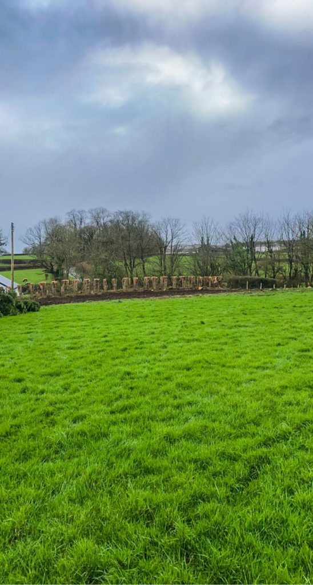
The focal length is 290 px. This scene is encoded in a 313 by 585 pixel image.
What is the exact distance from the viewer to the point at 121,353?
585cm

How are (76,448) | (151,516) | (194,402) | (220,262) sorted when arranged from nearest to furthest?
(151,516) < (76,448) < (194,402) < (220,262)

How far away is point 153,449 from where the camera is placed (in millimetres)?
2646

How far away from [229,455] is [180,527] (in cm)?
85

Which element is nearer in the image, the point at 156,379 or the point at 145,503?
the point at 145,503

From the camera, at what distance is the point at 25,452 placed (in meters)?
2.67

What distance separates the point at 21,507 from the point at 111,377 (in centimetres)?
257

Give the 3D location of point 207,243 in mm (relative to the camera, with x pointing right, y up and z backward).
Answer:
(5411, 5289, -30609)

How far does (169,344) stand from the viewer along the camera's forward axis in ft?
21.3

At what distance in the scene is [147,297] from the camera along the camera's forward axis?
17.1 m

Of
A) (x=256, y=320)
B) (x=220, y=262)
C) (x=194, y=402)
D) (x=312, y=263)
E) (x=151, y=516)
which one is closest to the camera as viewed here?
(x=151, y=516)

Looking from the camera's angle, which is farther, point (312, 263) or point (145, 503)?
point (312, 263)

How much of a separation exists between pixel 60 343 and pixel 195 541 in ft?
18.9

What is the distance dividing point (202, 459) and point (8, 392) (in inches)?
117

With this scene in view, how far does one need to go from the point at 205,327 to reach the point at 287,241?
24.1 m

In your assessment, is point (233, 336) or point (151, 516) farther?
point (233, 336)

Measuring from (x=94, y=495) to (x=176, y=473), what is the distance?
0.65m

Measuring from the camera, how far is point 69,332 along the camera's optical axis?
26.5 ft

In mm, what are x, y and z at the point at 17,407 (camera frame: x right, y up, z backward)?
(-1723, -1432, -3557)

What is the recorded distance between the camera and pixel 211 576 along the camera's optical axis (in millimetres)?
1544

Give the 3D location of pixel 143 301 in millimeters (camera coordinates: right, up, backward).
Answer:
(-694, -458, -14789)

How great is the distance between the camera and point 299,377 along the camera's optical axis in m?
4.25

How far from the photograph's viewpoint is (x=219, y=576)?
1550 mm
